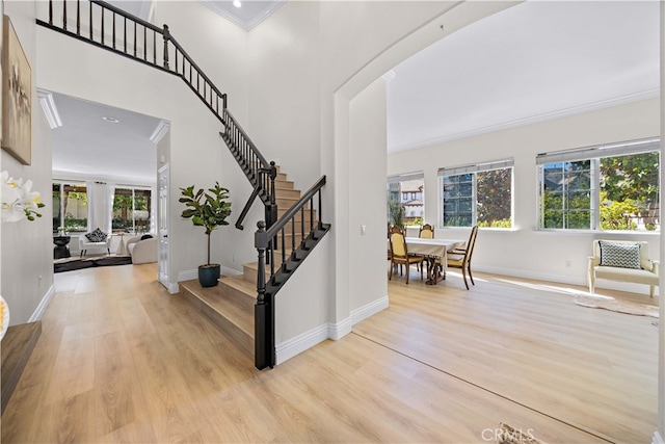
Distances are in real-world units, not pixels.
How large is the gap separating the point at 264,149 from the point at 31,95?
267 cm

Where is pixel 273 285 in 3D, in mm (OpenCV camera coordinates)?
(-494, 534, 2113)

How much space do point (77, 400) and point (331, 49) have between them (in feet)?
11.7

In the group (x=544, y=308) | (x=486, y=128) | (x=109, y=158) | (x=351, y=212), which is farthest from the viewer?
(x=109, y=158)

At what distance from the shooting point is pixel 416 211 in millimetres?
6949

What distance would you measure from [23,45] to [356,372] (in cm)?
426

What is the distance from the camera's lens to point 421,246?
15.0ft

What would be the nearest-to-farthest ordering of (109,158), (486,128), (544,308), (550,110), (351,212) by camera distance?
(351,212) < (544,308) < (550,110) < (486,128) < (109,158)

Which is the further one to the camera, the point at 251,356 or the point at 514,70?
the point at 514,70

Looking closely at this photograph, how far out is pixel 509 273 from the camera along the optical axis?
520 cm

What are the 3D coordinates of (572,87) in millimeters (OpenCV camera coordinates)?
(3528, -1974, 3695)

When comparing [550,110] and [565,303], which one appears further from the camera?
[550,110]

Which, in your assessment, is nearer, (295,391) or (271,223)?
(295,391)

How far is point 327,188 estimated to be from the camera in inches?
103

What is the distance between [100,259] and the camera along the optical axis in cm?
751

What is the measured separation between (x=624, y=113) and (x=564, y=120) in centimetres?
72

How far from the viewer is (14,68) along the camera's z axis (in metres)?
1.91

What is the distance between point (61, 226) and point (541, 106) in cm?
1425

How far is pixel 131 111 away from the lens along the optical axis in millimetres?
3740

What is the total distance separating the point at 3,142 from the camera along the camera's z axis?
1761 millimetres

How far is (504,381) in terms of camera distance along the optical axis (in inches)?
75.2

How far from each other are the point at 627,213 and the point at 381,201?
4.27 m

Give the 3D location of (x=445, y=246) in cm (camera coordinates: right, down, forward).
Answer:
(193, 43, 430)
